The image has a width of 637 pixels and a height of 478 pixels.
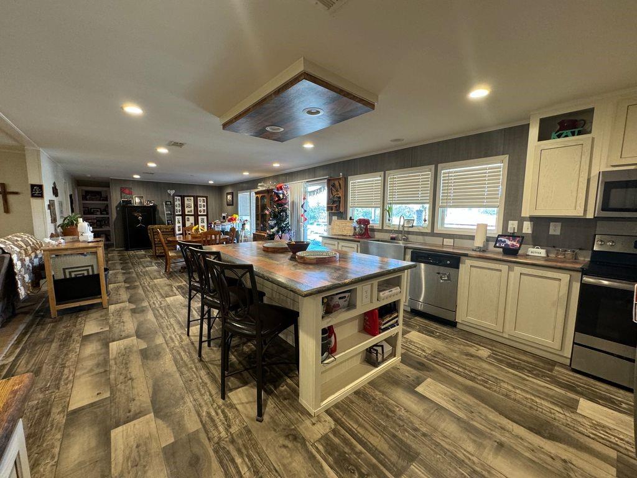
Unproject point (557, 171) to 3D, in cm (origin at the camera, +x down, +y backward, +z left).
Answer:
(-64, -235, -226)

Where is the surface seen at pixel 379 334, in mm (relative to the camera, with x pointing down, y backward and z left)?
(800, -2076, -508)

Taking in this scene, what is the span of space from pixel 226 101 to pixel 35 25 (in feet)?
3.80

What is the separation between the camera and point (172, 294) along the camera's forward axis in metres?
3.86

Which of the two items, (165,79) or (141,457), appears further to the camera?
(165,79)

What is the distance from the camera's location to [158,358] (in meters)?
2.22

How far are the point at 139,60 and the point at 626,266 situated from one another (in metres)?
4.01

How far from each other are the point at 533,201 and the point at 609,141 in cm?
67

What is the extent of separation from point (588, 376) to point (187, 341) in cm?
361

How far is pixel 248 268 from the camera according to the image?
1.45 metres

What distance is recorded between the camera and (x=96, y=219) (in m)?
8.89

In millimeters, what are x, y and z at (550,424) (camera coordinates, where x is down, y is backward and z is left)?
(1201, -1604, -1503)

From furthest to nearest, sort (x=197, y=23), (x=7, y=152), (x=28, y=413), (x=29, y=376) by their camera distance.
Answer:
(x=7, y=152), (x=28, y=413), (x=197, y=23), (x=29, y=376)

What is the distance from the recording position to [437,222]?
3500 millimetres

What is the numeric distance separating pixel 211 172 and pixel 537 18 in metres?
6.75

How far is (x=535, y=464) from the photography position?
135 cm

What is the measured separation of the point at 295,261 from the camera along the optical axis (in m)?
2.19

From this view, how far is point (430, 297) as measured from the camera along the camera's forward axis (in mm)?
3061

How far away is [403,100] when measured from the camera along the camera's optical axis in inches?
88.3

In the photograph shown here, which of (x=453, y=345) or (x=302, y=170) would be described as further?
(x=302, y=170)

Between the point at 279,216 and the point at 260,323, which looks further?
the point at 279,216

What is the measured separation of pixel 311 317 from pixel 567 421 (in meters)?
1.83

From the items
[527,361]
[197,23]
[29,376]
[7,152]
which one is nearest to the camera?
[29,376]
